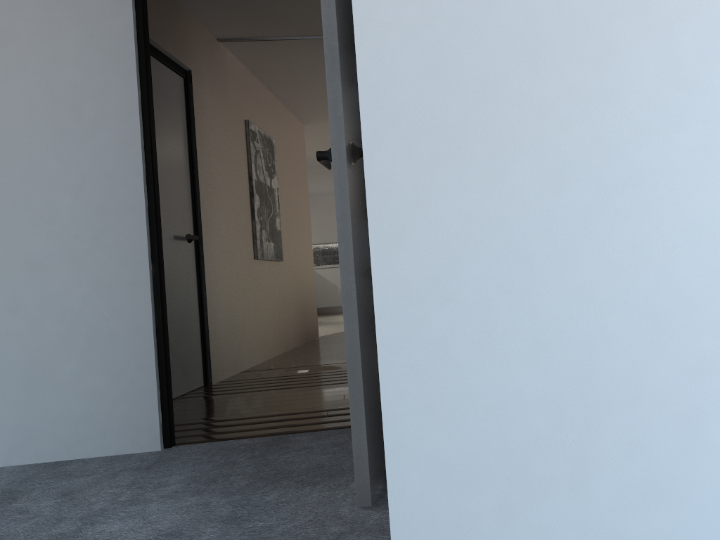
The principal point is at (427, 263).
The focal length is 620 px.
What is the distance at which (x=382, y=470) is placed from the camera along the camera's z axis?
6.13 feet

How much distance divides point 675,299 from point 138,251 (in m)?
2.09

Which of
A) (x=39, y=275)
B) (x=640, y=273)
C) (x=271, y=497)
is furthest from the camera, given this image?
(x=39, y=275)

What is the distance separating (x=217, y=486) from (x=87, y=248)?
3.69 ft

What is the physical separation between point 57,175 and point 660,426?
2.37 m

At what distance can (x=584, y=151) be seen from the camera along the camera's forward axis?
3.44ft

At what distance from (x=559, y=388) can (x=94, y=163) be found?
215cm

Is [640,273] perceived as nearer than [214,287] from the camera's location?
Yes

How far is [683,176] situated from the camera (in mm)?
1042

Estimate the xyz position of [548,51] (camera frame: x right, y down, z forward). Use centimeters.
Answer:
(20, -36, 105)

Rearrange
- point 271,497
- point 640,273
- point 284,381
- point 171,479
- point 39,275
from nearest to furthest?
point 640,273, point 271,497, point 171,479, point 39,275, point 284,381

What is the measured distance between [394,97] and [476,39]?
171mm

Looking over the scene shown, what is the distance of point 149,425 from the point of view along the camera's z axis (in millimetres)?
2420

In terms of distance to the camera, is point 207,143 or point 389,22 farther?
point 207,143

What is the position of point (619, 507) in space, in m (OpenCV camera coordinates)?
(0.32, 0.41, 1.03)

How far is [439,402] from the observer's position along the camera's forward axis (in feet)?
3.44

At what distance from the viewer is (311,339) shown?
686 cm

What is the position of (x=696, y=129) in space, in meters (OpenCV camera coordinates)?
(0.45, -0.23, 1.04)

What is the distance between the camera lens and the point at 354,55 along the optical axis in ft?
6.36

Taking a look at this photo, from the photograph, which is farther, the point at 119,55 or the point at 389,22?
the point at 119,55

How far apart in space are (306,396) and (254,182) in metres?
2.40

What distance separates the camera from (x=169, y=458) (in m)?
2.30

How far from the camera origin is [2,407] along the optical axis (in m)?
2.36
